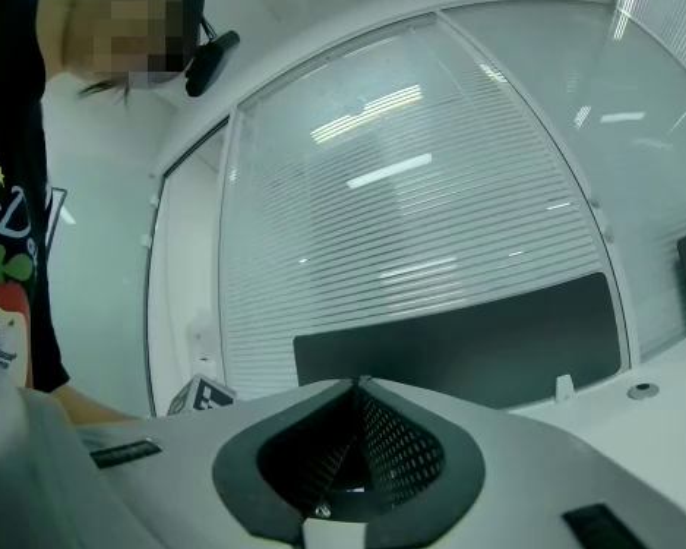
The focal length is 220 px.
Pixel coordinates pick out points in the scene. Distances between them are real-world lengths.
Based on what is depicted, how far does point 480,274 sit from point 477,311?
0.095 metres

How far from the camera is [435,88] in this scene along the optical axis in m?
0.579

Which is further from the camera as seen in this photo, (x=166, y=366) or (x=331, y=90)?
(x=166, y=366)

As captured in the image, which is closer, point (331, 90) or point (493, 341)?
point (493, 341)

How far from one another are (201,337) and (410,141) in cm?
146.1

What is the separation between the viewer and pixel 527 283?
1.332ft

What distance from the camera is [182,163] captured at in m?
1.370

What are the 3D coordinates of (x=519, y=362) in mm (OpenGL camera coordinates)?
(361, -185, -361)

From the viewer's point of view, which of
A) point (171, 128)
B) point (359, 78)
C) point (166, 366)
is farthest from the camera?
point (171, 128)

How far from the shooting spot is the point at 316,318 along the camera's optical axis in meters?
0.625

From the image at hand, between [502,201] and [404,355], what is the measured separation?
1.455ft

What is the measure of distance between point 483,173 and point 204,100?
2.045m

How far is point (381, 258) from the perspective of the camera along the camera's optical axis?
574 mm

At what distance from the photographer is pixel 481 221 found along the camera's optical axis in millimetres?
472

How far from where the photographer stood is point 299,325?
64.6 cm

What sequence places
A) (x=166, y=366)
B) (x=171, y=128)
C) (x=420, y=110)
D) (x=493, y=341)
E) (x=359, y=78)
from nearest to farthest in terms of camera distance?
(x=493, y=341), (x=420, y=110), (x=359, y=78), (x=166, y=366), (x=171, y=128)

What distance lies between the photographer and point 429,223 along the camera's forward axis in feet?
1.741

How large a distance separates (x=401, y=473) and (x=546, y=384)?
0.499 m

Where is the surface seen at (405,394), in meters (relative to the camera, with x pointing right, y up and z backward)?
(0.027, -0.053, -0.089)

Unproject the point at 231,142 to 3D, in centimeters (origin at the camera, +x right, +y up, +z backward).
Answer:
(-59.4, 68.5, -100.2)

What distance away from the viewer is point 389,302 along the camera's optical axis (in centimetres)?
54.4

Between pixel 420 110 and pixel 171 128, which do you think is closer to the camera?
pixel 420 110
